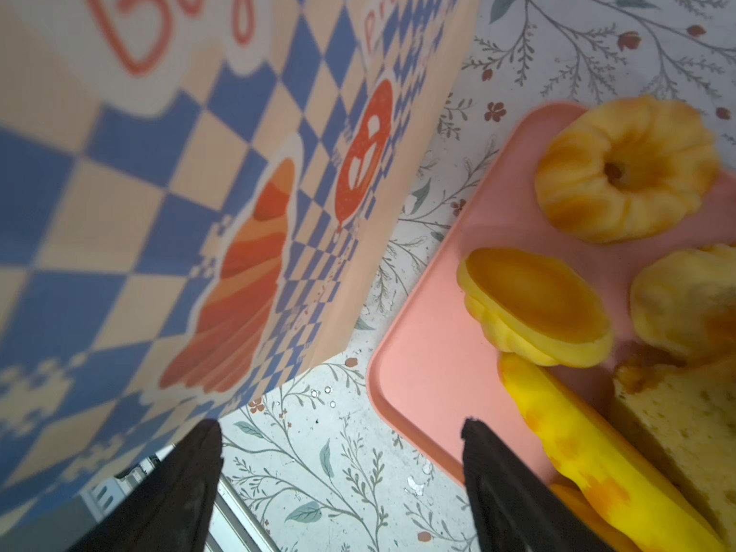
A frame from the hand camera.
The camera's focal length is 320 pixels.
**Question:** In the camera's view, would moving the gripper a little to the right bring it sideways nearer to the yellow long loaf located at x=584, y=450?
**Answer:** yes

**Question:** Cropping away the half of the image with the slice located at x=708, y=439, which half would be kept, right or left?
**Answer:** left

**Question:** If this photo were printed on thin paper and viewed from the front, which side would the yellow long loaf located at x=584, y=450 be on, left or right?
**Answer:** right

